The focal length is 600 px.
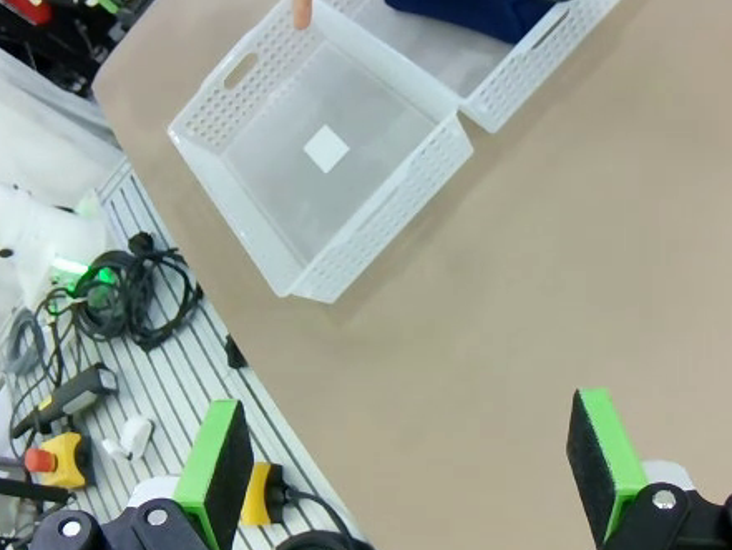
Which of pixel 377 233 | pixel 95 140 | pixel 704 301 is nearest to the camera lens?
pixel 704 301

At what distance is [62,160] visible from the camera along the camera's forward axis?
6.423 feet

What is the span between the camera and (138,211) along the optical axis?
0.974m

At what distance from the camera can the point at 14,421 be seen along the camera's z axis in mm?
973

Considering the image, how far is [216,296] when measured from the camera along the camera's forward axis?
63.4cm

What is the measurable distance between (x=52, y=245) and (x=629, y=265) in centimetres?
85.8

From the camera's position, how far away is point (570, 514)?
39.9cm

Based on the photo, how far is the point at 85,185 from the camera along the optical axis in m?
2.086

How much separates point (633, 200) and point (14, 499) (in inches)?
42.48

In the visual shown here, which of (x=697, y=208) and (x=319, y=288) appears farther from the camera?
(x=319, y=288)

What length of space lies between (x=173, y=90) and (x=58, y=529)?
800mm

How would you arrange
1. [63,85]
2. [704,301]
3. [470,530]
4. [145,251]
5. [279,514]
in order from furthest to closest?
1. [63,85]
2. [145,251]
3. [279,514]
4. [470,530]
5. [704,301]

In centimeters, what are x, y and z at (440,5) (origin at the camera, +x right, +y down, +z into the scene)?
(7.4, -27.1, 56.7)

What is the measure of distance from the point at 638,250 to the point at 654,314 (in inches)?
2.08

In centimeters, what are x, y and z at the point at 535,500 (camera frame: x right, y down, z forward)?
(12.3, 16.8, 41.5)

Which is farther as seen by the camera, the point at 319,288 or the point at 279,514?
the point at 279,514

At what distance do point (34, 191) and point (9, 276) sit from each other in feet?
1.058

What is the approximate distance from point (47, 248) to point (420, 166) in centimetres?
70.0

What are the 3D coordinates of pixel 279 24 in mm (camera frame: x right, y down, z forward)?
(-99, -278, 631)

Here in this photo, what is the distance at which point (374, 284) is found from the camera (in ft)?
1.768

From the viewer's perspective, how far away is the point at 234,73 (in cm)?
67.4

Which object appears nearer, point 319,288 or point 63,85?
point 319,288

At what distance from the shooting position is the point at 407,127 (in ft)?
1.873
